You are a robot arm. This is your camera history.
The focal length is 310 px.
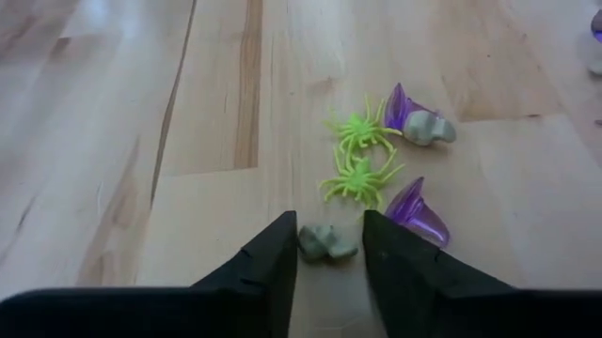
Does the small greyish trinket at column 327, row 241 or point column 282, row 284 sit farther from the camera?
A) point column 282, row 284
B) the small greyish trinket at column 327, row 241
B)

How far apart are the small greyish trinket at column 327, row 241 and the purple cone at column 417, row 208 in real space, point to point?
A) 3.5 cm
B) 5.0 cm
A)

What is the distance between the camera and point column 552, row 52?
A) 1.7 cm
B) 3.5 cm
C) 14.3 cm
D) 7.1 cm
C)

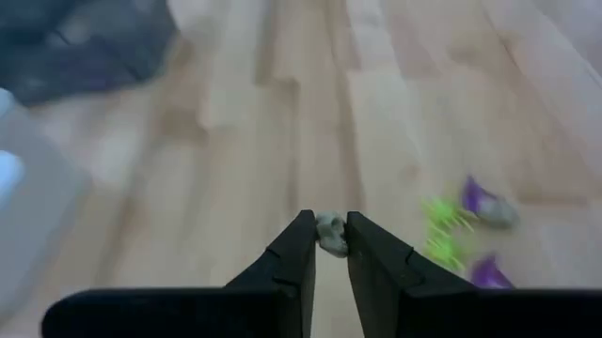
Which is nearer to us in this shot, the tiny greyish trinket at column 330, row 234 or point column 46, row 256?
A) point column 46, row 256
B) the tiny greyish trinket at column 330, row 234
B)

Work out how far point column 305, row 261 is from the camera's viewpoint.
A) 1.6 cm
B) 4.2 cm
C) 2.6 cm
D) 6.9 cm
D)

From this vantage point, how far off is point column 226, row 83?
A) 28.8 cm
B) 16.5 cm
A)

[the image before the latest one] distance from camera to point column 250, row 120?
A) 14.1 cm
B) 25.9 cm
A)

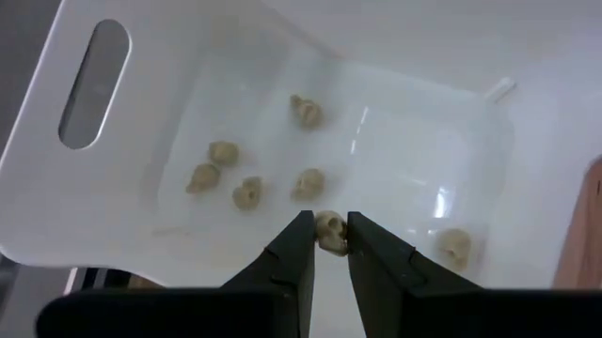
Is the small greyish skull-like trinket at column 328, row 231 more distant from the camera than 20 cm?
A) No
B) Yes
A)

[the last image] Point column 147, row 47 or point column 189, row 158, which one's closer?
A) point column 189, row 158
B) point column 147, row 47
B)

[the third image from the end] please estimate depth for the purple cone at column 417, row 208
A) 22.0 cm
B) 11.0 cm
B)

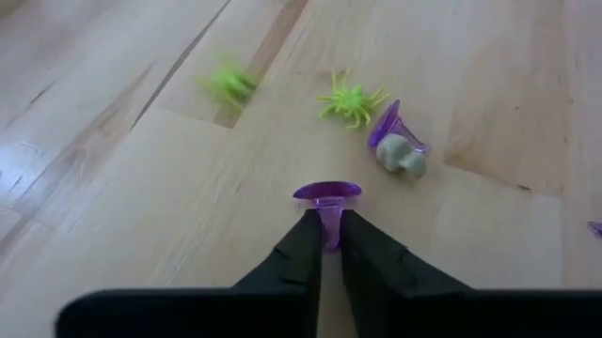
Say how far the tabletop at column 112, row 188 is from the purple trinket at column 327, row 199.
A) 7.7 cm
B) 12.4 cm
A)

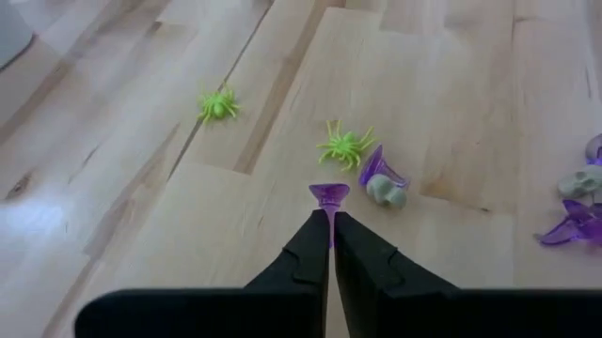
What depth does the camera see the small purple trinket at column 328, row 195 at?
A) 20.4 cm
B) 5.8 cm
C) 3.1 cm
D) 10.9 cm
D)

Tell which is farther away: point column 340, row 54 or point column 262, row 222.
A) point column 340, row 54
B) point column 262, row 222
A)

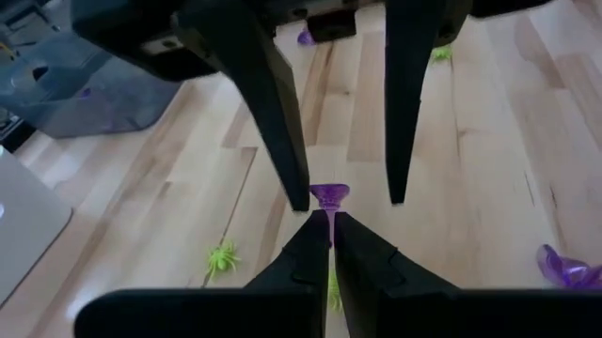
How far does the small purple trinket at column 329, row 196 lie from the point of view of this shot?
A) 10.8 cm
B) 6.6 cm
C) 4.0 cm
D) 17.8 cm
A)

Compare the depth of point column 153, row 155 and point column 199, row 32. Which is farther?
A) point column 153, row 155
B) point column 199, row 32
A)

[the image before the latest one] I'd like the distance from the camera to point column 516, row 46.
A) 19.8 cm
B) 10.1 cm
A)

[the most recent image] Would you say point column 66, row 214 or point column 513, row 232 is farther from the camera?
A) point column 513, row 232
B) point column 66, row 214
B)

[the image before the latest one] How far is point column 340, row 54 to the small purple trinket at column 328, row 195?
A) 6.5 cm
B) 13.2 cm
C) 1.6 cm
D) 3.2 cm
B)

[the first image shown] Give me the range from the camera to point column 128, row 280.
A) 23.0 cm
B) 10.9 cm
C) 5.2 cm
B)

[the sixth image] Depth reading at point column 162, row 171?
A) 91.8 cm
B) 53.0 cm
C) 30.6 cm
C)

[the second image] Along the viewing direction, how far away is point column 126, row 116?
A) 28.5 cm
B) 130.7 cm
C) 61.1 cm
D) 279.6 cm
A)

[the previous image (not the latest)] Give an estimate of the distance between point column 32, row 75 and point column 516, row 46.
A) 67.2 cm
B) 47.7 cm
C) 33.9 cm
C)

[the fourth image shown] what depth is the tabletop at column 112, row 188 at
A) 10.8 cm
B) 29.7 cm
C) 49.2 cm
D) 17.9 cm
A)

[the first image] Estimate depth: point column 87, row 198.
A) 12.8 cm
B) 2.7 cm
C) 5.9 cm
A)

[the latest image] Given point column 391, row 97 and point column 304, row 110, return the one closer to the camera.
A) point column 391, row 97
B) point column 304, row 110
A)

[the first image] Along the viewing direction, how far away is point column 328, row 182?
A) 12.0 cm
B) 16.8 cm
A)

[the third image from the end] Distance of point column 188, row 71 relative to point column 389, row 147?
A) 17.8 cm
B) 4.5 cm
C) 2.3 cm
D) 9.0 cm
D)

